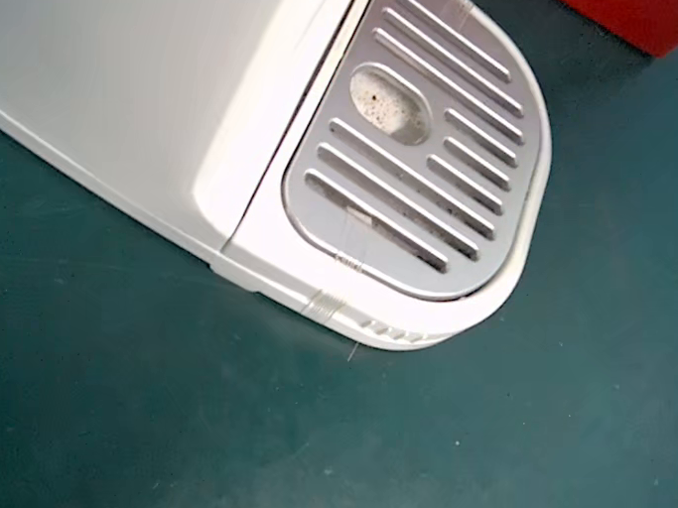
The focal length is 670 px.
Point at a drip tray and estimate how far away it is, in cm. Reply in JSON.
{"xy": [414, 167], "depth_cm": 18.3}
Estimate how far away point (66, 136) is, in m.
0.149
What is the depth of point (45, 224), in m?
0.162
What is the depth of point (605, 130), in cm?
25.2
